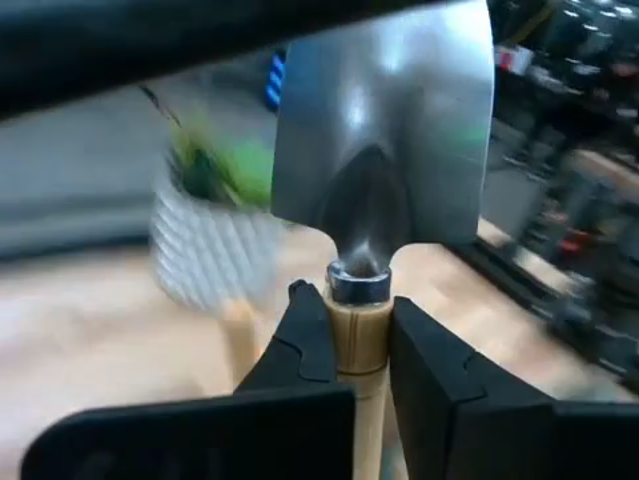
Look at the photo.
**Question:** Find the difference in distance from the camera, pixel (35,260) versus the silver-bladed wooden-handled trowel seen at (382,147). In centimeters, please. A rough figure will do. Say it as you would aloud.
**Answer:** Thirty-seven centimetres

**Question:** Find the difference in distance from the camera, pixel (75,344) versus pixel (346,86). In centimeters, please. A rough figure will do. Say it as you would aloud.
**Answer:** Thirty-one centimetres

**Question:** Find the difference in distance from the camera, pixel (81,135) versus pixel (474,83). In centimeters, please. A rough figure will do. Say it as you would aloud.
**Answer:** Two hundred thirty-four centimetres

